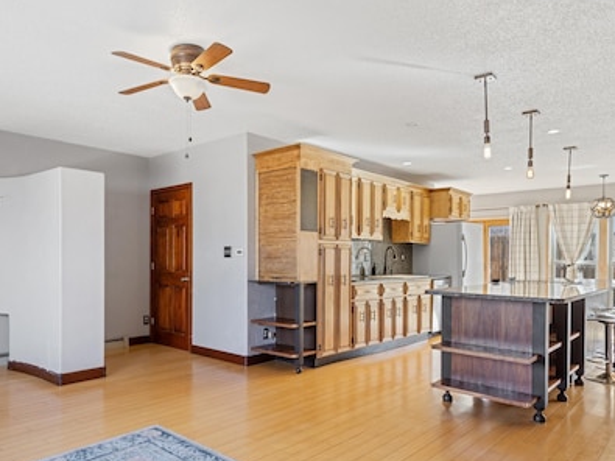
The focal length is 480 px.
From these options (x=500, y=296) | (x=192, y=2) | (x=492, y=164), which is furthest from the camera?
(x=492, y=164)

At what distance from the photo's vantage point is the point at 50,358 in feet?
14.2

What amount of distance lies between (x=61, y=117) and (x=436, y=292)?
3.96 meters

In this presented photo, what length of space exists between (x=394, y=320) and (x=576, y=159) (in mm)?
3363

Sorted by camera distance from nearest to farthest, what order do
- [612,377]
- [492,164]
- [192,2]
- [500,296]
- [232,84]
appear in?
[192,2], [232,84], [500,296], [612,377], [492,164]

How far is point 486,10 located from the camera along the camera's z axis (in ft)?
9.60

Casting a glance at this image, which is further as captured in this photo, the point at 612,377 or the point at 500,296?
the point at 612,377

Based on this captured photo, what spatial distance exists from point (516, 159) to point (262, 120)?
155 inches

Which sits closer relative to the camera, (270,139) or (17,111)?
(17,111)

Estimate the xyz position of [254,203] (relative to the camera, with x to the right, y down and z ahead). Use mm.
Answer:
(-639, -311, 5571)

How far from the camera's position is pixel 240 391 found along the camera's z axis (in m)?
4.32

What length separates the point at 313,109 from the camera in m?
4.69

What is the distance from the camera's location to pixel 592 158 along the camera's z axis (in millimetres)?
7168

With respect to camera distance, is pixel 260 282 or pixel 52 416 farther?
pixel 260 282

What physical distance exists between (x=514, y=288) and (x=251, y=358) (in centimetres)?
277

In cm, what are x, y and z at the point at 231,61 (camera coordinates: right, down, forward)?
(-56, -121, 346)

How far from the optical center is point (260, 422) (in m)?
3.52

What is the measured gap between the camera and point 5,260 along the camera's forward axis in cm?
470

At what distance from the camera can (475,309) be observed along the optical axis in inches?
170

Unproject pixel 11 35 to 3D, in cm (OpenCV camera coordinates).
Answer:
(-189, -125, 286)

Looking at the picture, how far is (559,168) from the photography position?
7917mm

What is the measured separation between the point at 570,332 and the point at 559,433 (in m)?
1.36

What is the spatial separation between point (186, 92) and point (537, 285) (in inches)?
162
